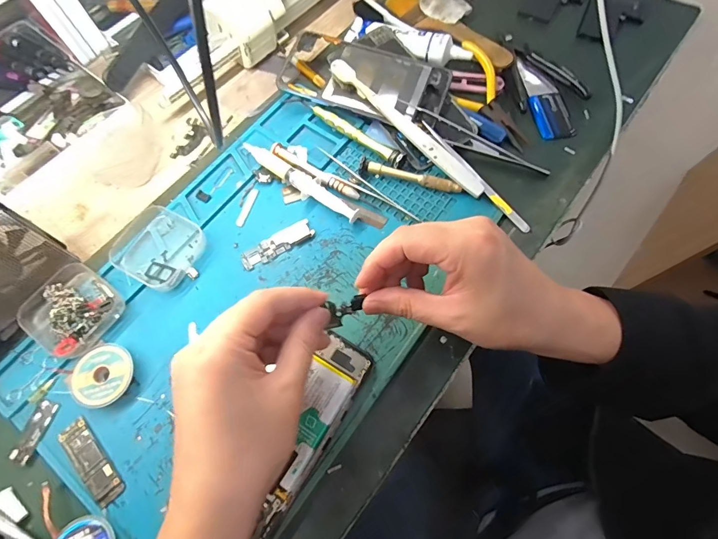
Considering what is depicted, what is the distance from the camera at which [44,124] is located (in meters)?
0.387

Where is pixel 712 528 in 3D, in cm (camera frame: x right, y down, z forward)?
(22.0, 16.1, 24.0)

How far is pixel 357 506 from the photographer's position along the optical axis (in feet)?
0.862

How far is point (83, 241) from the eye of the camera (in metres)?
0.347

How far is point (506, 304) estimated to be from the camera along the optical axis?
227mm

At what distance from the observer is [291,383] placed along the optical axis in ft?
0.697

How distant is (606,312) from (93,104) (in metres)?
0.503

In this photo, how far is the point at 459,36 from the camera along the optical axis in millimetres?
407

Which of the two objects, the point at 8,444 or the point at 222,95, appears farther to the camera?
the point at 222,95

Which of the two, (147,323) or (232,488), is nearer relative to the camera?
(232,488)

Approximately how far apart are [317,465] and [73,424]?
183 millimetres

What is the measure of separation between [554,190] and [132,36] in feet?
1.532

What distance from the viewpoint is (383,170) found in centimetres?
34.9

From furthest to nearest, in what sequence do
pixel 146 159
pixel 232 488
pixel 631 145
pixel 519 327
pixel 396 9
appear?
pixel 631 145
pixel 396 9
pixel 146 159
pixel 519 327
pixel 232 488

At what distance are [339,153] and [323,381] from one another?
210 millimetres

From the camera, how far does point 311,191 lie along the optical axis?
0.346 m

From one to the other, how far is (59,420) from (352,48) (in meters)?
0.408

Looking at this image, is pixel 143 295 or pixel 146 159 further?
pixel 146 159

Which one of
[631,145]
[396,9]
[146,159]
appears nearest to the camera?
[146,159]

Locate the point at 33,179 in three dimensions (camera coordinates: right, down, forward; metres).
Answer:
(-0.311, -0.086, 0.369)

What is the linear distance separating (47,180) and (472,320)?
407 mm

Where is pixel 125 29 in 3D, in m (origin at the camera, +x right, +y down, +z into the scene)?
(-0.256, -0.263, 0.423)

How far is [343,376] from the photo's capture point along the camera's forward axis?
0.283 metres
